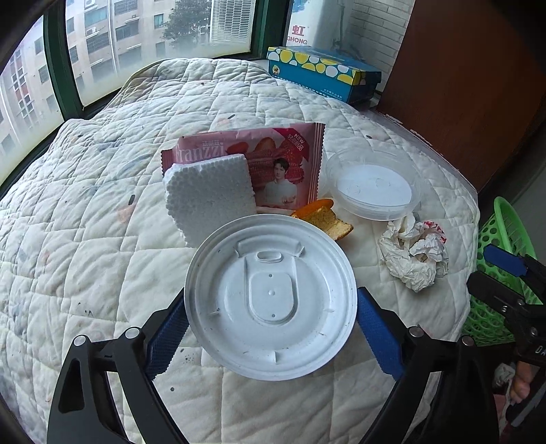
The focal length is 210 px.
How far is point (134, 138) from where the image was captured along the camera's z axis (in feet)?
0.772

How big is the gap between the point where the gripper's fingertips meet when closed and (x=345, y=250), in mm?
79

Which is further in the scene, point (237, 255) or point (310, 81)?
point (310, 81)

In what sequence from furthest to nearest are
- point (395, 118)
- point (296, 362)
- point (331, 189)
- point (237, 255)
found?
point (395, 118)
point (331, 189)
point (237, 255)
point (296, 362)

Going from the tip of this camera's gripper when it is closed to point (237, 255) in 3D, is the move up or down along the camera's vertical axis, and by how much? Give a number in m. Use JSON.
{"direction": "up", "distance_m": 0.021}

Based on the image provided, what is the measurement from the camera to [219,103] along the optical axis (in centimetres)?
29.2

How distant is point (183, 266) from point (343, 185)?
157 millimetres

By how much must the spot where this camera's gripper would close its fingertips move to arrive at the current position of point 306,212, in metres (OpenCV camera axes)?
(0.027, -0.050, 0.031)

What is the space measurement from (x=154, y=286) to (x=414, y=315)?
0.717 ft

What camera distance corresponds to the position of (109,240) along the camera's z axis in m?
0.154

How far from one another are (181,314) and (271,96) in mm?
369

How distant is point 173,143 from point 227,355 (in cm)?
24.6

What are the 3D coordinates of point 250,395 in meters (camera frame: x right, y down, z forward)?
(-0.014, 0.108, 0.108)

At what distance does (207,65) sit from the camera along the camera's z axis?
357 millimetres

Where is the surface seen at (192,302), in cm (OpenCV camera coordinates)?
(-4.3, 3.8, 10.3)

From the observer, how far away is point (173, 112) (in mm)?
276

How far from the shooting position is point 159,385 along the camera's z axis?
0.334 feet

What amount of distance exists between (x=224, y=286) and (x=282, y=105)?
1.006 ft

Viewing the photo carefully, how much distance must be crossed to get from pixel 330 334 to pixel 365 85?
455mm

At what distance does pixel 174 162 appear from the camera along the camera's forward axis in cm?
14.5

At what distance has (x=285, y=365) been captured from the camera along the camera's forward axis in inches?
3.58

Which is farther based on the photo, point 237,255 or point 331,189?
point 331,189

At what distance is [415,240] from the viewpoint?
14.3 centimetres

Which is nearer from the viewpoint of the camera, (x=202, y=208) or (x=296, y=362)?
(x=296, y=362)

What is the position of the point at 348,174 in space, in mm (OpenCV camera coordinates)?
(77, -59, 197)

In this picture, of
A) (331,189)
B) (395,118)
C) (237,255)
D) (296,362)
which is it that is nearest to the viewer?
(296,362)

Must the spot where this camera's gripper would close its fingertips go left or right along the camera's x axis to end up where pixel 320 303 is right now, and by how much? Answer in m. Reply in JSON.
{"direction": "right", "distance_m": 0.027}
